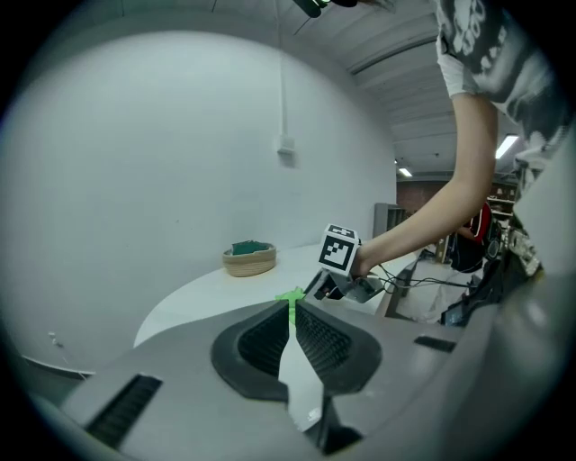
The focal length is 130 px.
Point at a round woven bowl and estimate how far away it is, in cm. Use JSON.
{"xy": [255, 263], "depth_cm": 49.2}
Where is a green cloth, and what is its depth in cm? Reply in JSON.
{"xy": [297, 293], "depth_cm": 31.3}
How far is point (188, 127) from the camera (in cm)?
42.6
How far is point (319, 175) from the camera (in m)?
0.839
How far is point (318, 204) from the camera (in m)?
0.865
